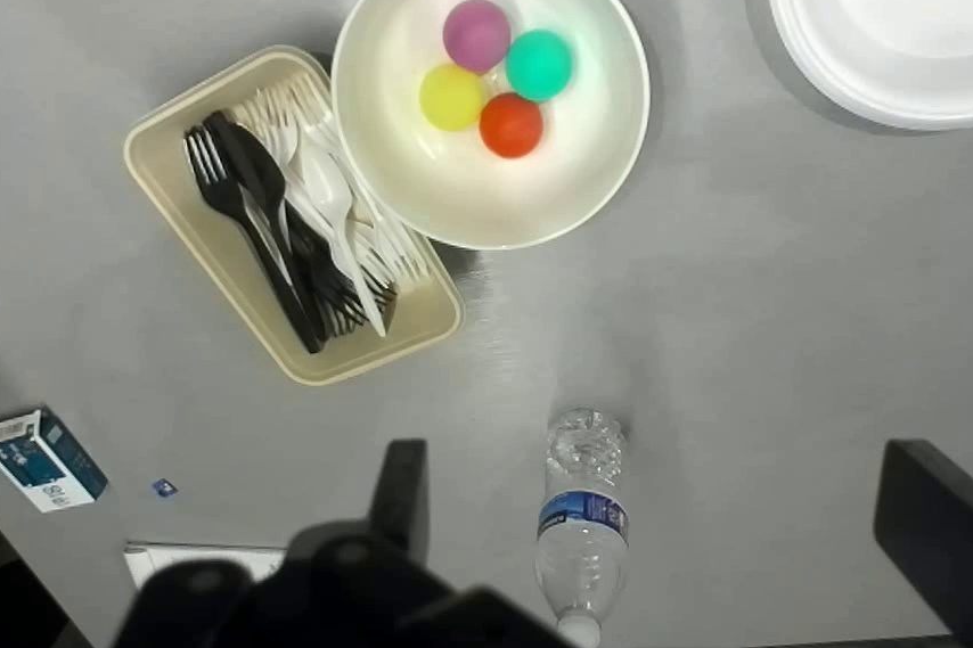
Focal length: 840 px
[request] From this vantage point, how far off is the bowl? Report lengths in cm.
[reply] Approx. 52.0 centimeters
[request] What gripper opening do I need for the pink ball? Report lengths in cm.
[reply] Approx. 3.9 centimeters
